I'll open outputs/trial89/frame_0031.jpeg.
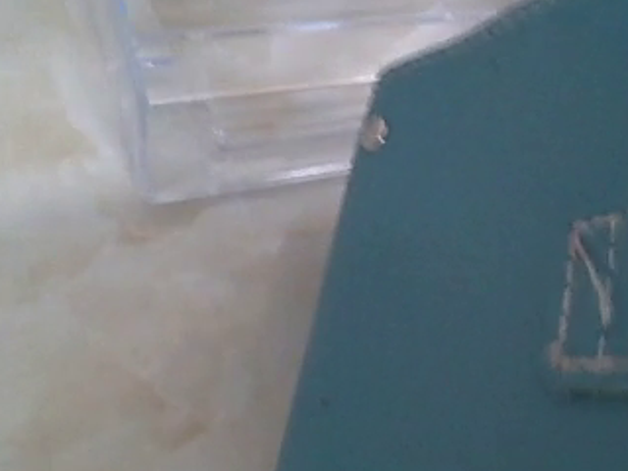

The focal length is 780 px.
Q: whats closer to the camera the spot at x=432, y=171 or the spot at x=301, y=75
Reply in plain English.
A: The spot at x=432, y=171 is nearer the lens.
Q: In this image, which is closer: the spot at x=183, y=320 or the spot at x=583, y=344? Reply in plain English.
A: The closer one is the spot at x=583, y=344.
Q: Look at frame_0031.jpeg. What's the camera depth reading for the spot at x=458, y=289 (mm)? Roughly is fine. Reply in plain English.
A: Approximately 107 millimetres.
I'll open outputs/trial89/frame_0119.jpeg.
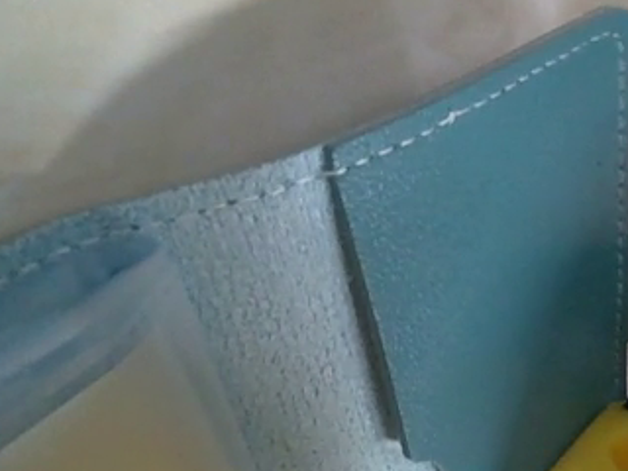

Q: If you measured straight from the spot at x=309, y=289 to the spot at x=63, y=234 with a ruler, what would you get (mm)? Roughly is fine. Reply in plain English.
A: 29 millimetres
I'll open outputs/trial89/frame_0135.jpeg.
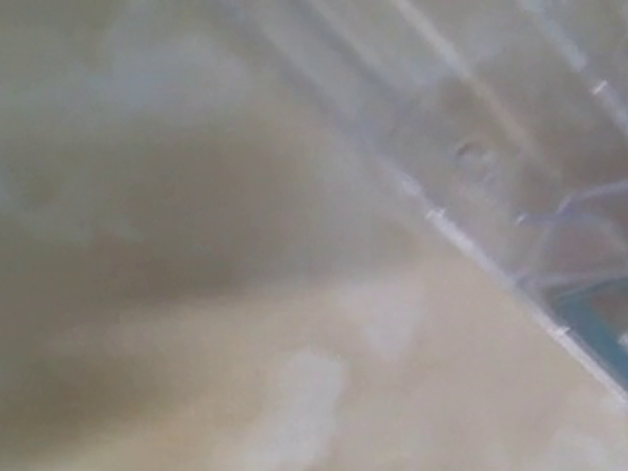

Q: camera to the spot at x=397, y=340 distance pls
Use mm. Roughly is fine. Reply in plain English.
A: It's roughly 132 millimetres from the lens.
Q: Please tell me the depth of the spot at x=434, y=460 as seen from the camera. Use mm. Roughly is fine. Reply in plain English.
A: Roughly 135 millimetres from the viewpoint.
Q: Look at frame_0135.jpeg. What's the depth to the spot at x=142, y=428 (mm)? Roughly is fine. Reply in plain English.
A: Maybe 117 millimetres.
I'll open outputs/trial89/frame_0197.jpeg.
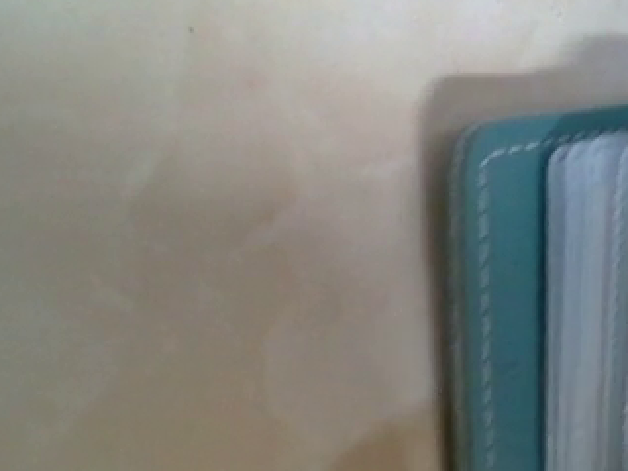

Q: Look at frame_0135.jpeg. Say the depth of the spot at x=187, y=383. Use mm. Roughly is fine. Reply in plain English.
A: About 119 millimetres from the camera.
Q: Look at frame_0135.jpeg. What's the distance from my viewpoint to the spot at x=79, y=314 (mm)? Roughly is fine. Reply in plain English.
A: I'd say 113 millimetres.
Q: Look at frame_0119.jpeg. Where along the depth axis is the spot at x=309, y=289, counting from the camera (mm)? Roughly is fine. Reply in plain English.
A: 92 millimetres.
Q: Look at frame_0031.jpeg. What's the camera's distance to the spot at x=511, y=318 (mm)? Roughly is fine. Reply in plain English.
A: Maybe 96 millimetres.
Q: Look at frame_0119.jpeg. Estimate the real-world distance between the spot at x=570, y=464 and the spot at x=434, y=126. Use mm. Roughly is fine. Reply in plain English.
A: Looks like 64 millimetres.
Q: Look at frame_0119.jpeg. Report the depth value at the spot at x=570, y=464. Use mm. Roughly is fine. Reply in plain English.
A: I'd say 124 millimetres.
